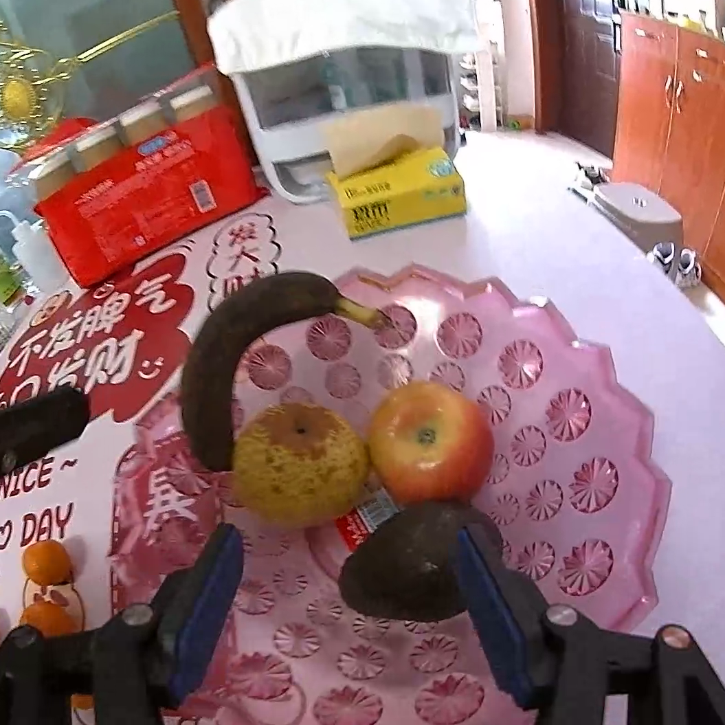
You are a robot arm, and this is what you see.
Where should a text box go to avoid covering the dark overripe banana, right or left? Format: JSON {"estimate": "right"}
Is less or more of the dark overripe banana found on the photo's left half than on its right half? Format: JSON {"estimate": "more"}
Panning a tight window horizontally from the red apple toward the yellow speckled pear: is that a pan to the right or left? Format: JSON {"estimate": "left"}
